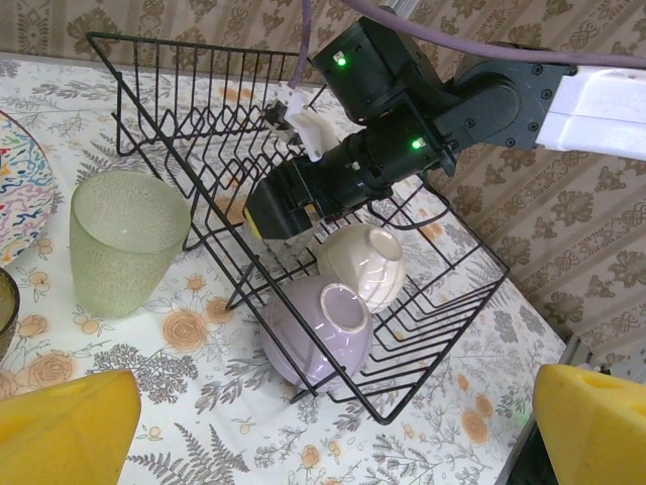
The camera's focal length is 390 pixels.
- Give the depth of point column 420, row 244 relative to the camera. Give it in centimeters. No need to be exact. Number only.
= 67
- In this picture, how far from the camera is point column 517, row 134 (centimeters)? No need to be exact. Number only.
= 28
- Depth of point column 309, row 142 from the viewer (centimeters)? No need to be exact. Number only.
= 36
- distance camera point column 454, row 431
Give it in centimeters. No need to be exact. Number only.
= 46
